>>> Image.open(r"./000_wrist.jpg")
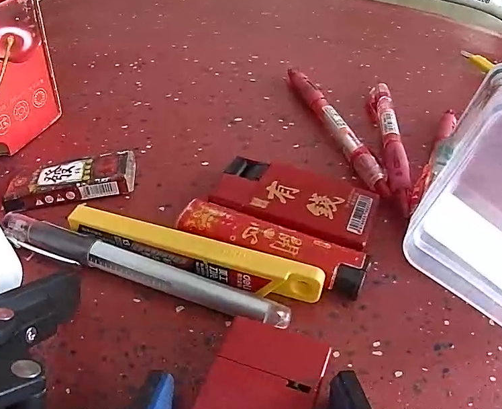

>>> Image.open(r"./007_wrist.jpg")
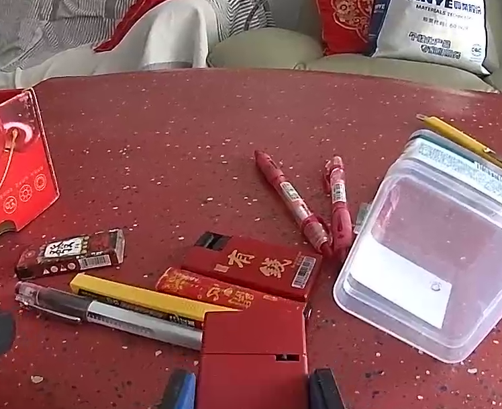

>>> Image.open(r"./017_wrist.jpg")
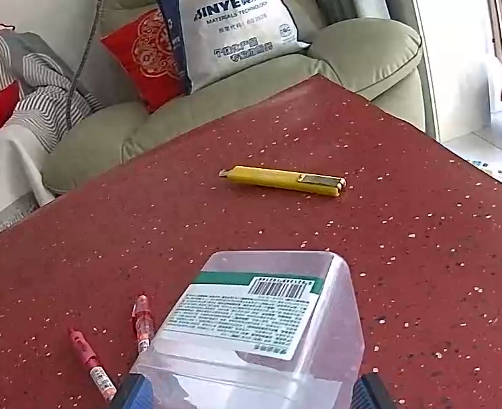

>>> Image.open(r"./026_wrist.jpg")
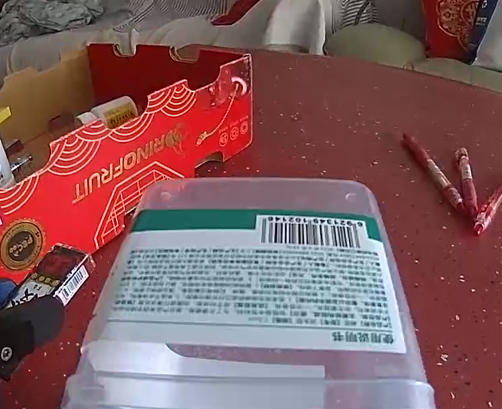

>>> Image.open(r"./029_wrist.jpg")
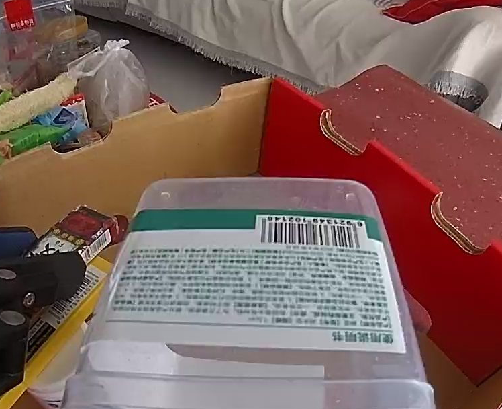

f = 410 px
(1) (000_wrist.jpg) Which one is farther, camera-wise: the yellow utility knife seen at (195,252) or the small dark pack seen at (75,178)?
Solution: the small dark pack
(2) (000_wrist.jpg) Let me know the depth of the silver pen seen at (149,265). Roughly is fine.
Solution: 15 centimetres
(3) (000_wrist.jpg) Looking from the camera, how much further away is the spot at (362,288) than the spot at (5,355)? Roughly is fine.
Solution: 6 centimetres
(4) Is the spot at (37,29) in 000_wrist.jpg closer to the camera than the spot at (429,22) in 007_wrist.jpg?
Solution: yep
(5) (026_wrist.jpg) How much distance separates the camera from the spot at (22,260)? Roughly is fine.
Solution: 22 centimetres
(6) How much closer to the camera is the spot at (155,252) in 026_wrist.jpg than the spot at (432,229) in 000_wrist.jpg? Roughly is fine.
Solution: 6 centimetres
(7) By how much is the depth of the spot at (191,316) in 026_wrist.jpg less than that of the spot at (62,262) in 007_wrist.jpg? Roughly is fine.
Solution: 15 centimetres
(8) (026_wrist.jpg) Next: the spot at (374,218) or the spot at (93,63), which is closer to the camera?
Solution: the spot at (374,218)
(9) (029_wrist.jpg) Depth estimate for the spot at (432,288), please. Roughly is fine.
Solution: 23 centimetres
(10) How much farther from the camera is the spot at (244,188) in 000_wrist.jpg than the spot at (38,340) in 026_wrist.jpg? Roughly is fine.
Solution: 4 centimetres
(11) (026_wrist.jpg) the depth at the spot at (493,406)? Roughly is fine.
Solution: 17 centimetres
